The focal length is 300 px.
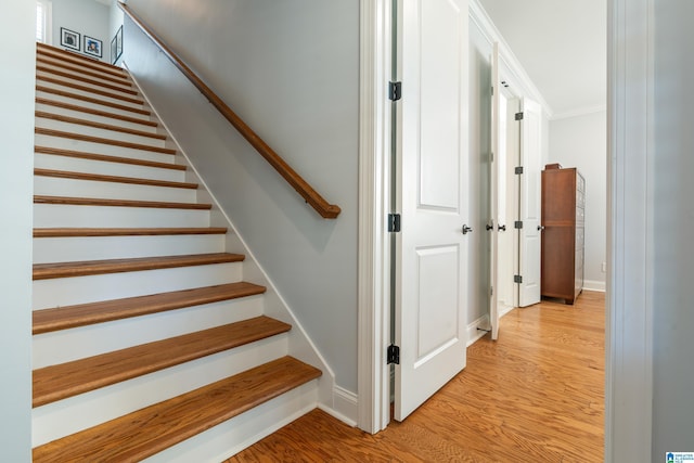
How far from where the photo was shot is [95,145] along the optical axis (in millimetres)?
2244

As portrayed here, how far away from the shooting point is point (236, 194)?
80.7 inches

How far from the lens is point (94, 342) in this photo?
1.19 meters

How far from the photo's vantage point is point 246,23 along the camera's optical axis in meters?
1.93

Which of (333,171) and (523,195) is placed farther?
(523,195)

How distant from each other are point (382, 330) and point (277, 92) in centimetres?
140

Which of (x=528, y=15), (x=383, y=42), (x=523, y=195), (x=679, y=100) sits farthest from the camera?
(x=523, y=195)

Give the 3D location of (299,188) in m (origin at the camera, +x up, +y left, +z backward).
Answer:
(0.21, 0.23, -1.45)

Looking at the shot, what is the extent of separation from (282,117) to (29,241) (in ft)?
4.10

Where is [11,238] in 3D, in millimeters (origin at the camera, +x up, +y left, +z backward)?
(-14, 721, -646)

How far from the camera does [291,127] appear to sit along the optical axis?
1626 millimetres

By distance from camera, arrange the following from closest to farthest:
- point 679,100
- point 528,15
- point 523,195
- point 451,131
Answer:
point 679,100
point 451,131
point 528,15
point 523,195

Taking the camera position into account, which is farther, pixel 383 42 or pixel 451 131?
pixel 451 131

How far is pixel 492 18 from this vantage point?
8.22ft

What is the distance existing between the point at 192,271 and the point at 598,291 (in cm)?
501

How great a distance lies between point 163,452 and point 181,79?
9.07 ft

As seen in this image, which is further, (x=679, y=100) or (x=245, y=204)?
(x=245, y=204)

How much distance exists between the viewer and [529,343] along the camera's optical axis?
2.27 m

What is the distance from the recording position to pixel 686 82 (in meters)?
0.63

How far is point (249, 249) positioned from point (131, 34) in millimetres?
3843

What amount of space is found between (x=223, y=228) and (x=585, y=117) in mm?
5114

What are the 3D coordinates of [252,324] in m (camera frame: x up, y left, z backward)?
(-0.50, 0.51, -1.61)

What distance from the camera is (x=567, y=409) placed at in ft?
4.76
